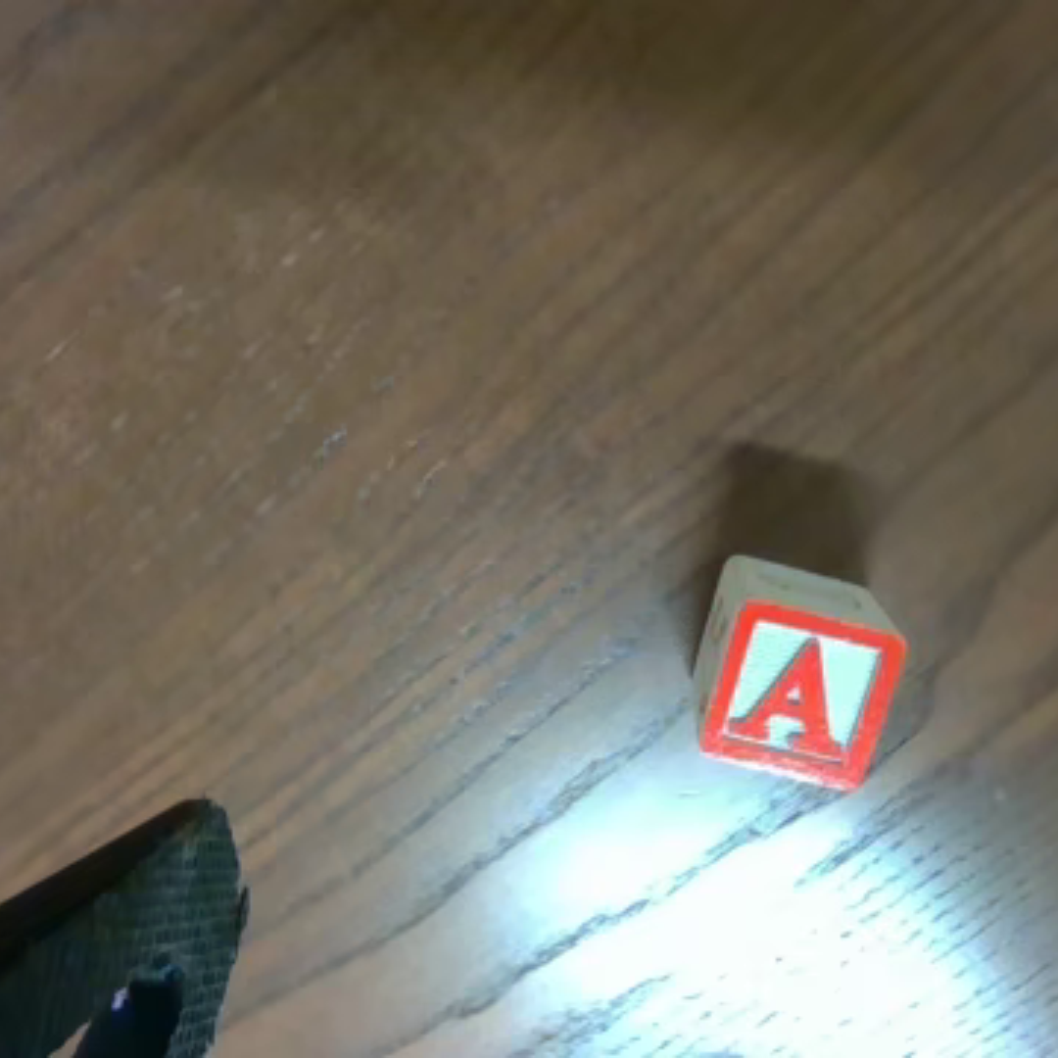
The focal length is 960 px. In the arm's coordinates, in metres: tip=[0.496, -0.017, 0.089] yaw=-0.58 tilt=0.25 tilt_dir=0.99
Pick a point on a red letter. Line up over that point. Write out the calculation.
Red letter: pixel (792, 700)
Spot straight below the gripper: (647, 608)
Error right in the picture ≈ 0.025 m
Error up in the picture ≈ -0.007 m
Picture right, in the arm's axes = (cos(yaw), sin(yaw)) = (cos(-0.58), sin(-0.58)) = (0.836, -0.548)
Picture up, in the arm's axes = (-sin(yaw), cos(yaw)) = (0.548, 0.836)
Move = error right * picture right + error up * picture up = 0.025 * (0.836, -0.548) + (-0.007) * (0.548, 0.836) = (0.017, -0.020) m
Goal = tip + move = (0.496, -0.017) + (0.017, -0.020) = (0.513, -0.037) m
Distance to move = sqrt(0.017^2 + (-0.020)^2) = 0.026 m
Lined up before the move (within 0.02 m)? 0.026 >= 0.02, so no
